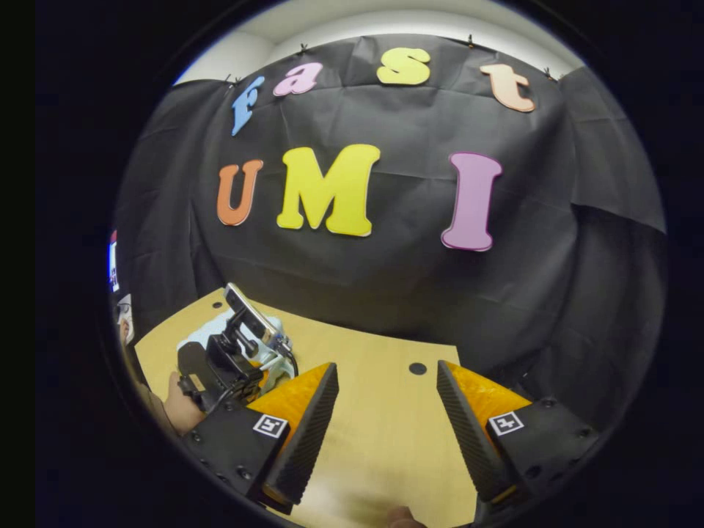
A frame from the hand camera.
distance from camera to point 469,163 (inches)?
roughly 22.8 in
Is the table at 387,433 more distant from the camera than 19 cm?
yes
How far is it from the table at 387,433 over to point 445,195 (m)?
roughly 0.704 m
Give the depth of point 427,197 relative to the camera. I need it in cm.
roughly 63.2 cm
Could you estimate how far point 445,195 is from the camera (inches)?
roughly 24.3 in
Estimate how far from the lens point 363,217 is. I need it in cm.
roughly 71.4 cm
